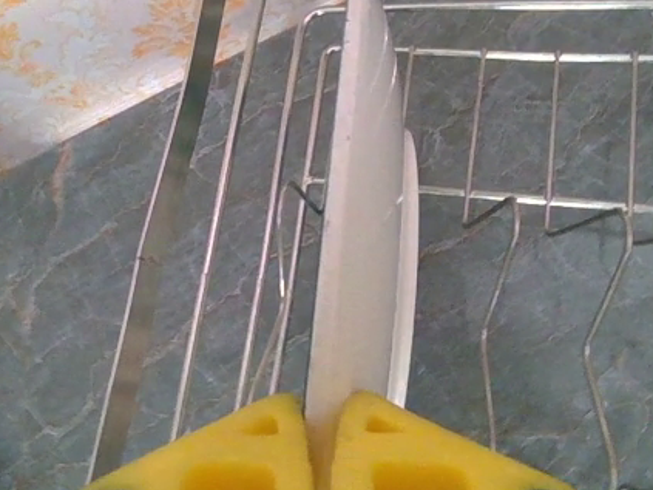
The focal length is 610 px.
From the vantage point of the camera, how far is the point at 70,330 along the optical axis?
310mm

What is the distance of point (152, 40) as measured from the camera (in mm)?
282

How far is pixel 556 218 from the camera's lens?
25.7 cm

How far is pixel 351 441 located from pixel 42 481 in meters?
0.28

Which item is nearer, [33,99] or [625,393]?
[625,393]

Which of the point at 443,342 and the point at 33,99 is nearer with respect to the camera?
the point at 443,342

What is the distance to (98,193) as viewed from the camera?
319 mm

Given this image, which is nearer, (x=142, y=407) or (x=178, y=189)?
(x=178, y=189)

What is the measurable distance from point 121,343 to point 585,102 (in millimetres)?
213

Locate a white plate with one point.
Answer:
(357, 189)

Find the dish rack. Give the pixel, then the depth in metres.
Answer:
(175, 166), 0.187 metres

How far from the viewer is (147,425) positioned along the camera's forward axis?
0.953 feet

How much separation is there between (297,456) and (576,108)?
23.6 cm

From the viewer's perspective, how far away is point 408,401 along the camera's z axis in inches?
10.28

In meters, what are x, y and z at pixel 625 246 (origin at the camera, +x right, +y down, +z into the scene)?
(0.122, 0.000, 0.245)

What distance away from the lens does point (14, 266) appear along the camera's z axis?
12.80 inches

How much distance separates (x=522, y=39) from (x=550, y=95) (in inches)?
1.19

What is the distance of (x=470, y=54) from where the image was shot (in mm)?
276

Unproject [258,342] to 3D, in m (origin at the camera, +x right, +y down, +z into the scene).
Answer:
(-0.031, 0.045, 0.283)
